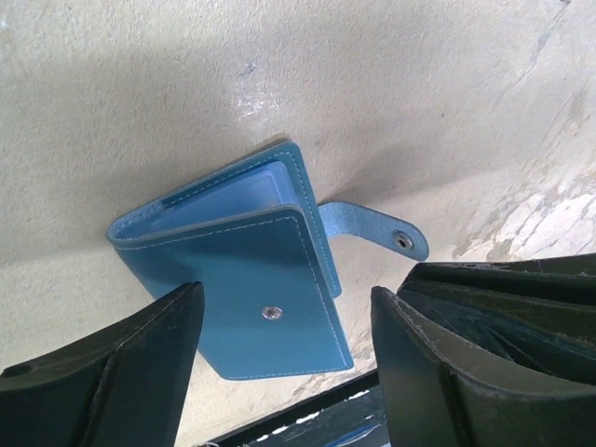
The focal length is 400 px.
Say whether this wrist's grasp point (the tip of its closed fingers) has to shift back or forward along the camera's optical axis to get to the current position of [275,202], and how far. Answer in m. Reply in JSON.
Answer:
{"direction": "forward", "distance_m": 0.021}

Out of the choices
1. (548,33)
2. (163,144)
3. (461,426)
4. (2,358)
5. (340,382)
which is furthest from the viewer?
(340,382)

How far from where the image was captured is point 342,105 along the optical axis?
0.168 m

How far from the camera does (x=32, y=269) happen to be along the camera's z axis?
150 mm

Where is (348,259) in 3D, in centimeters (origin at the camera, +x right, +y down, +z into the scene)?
(2.9, 2.0, 22.5)

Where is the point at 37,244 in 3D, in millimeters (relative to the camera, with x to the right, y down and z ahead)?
(-94, 8, 146)

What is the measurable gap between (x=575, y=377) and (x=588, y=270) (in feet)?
0.122

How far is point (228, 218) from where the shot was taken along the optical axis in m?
0.137

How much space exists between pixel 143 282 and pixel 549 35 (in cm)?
22.2

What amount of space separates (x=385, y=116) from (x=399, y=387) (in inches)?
4.71

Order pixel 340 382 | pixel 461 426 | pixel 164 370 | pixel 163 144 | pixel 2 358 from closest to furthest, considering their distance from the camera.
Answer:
1. pixel 461 426
2. pixel 164 370
3. pixel 163 144
4. pixel 2 358
5. pixel 340 382

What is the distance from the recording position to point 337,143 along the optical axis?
0.177 m

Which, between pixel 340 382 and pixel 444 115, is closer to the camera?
pixel 444 115

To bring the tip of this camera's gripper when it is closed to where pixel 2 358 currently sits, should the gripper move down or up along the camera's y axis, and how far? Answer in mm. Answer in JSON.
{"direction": "down", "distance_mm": 31}

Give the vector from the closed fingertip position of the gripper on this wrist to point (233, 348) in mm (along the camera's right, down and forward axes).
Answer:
(-25, 31, 33)

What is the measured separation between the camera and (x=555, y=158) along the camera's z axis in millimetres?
258

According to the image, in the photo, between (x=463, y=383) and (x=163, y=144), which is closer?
(x=463, y=383)

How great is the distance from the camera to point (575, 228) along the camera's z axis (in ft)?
1.076

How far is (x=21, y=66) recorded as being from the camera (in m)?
0.116

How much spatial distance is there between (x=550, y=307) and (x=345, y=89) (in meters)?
0.111

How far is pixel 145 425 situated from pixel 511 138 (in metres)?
0.228

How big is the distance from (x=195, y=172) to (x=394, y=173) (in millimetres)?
100

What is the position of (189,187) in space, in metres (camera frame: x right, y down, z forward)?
(-0.042, -0.014, 0.155)

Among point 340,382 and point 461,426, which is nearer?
point 461,426

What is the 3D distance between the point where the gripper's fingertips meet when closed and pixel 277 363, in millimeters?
55

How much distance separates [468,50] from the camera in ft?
0.588

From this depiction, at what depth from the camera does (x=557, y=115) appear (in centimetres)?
23.2
